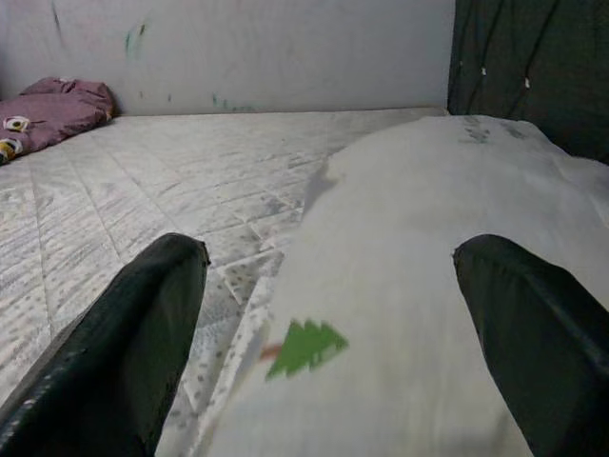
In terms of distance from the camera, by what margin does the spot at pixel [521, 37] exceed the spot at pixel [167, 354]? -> Depth difference is 554 mm.
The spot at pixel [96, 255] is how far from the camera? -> Approximately 575 mm.
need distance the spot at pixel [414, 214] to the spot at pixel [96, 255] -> Straight line: 487 mm.
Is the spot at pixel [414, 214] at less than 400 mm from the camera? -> yes
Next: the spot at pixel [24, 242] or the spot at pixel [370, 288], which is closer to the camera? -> The spot at pixel [370, 288] is nearer the lens.
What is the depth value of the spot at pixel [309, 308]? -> About 232 mm.
